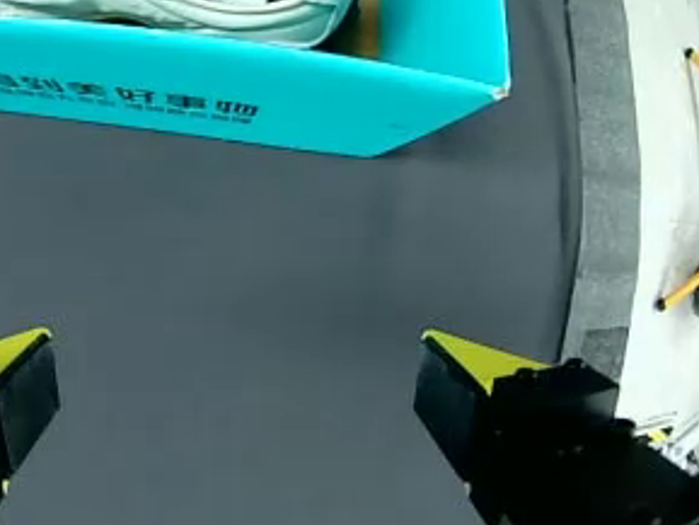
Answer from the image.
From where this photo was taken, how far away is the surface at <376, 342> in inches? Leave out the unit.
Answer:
14
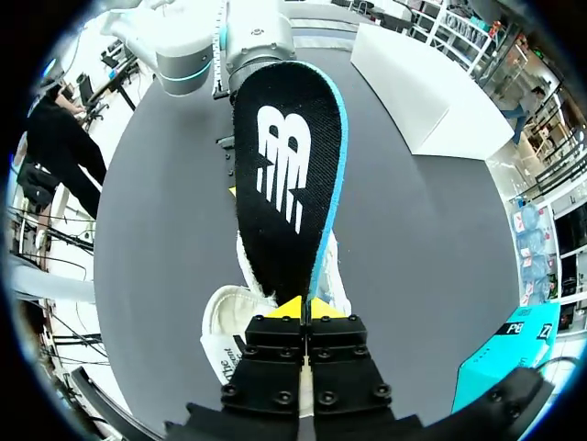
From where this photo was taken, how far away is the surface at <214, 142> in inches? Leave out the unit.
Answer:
11
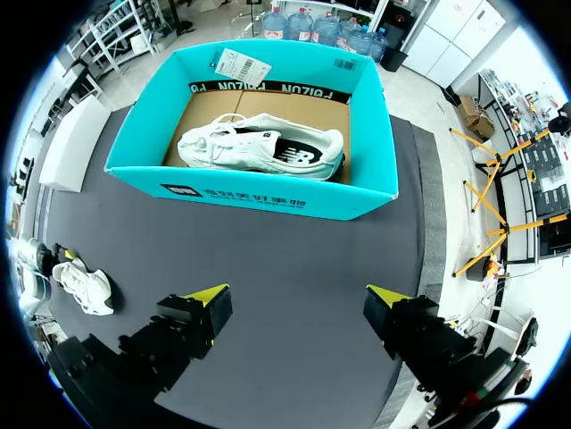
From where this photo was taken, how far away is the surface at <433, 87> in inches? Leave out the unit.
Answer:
62
